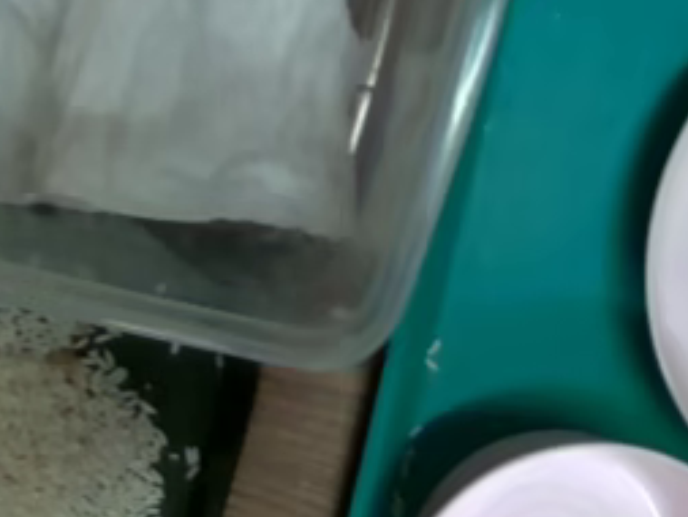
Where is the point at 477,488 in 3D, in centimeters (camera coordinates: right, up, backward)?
(4.3, -7.4, -28.6)

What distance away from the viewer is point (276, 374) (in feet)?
0.987

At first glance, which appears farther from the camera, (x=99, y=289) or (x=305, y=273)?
(x=305, y=273)

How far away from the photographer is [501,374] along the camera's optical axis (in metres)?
0.304

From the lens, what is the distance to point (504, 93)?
29.0cm

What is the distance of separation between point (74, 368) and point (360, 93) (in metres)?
0.130

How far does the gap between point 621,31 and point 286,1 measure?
0.371 ft

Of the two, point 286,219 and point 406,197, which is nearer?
point 406,197

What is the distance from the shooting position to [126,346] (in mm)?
295

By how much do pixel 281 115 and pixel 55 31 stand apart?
7.1 centimetres

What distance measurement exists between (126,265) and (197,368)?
0.077 metres

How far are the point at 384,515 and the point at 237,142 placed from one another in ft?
0.472

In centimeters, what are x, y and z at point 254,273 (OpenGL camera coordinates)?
(-2.5, -0.4, -24.6)

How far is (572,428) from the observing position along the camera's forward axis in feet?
1.012

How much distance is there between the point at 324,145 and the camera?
255 millimetres

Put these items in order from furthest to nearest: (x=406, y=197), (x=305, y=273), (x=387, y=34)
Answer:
(x=387, y=34), (x=305, y=273), (x=406, y=197)

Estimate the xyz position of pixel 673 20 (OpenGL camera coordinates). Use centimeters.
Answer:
(10.8, 7.8, -29.0)

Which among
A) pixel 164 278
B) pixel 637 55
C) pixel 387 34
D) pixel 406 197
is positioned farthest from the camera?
pixel 637 55

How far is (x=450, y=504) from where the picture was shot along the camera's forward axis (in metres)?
0.279

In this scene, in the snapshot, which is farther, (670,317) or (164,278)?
(670,317)

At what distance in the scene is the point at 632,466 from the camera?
29.5cm

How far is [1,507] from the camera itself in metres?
0.296

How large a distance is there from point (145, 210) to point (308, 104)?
0.058m
